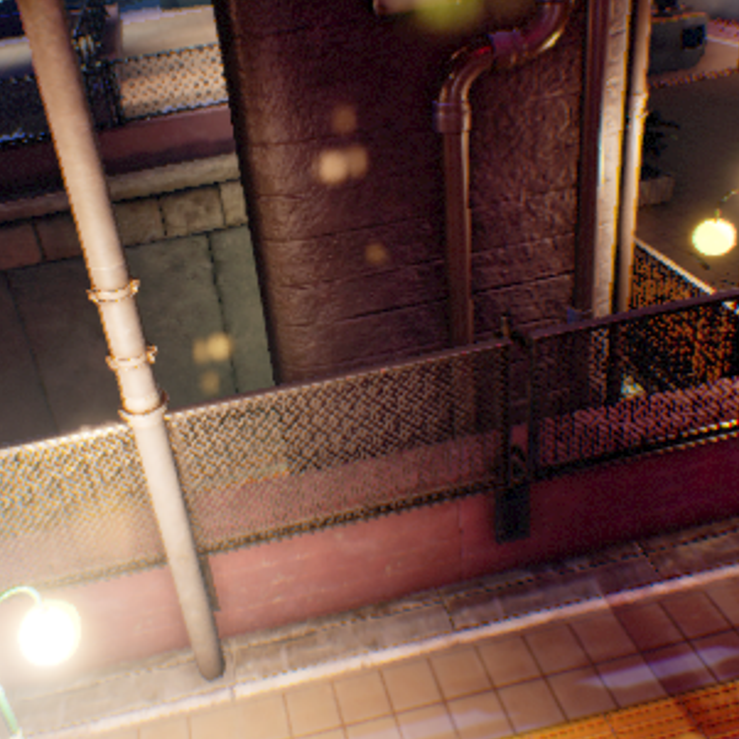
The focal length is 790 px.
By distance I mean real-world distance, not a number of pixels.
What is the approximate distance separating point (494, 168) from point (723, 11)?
17.4m

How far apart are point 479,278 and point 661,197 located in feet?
18.5

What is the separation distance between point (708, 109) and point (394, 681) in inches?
495

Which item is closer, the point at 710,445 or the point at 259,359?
the point at 710,445

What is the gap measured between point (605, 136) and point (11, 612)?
571 centimetres

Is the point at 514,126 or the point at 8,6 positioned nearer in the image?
the point at 514,126

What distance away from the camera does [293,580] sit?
19.5 feet

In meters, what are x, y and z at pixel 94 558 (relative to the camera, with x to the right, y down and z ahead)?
(-1.81, 1.20, 5.10)

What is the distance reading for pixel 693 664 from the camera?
5.84 m

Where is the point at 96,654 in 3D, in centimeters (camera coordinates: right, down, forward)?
(-202, 204, 581)

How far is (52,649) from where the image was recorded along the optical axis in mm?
3612

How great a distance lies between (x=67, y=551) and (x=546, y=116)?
4.69 metres

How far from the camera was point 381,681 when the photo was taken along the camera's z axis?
579 cm

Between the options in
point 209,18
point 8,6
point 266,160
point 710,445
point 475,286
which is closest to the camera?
point 266,160

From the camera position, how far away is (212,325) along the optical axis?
650 inches

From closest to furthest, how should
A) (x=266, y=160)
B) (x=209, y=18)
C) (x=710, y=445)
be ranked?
(x=266, y=160) → (x=710, y=445) → (x=209, y=18)

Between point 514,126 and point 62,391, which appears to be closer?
point 514,126

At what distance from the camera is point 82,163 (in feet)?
11.8

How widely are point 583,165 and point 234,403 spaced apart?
3.31 m

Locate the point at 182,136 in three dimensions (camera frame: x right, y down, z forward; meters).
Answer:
(-3.61, -4.51, 14.33)

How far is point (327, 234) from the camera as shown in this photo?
6.16 metres

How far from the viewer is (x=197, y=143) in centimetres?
1449

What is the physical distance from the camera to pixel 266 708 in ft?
18.5
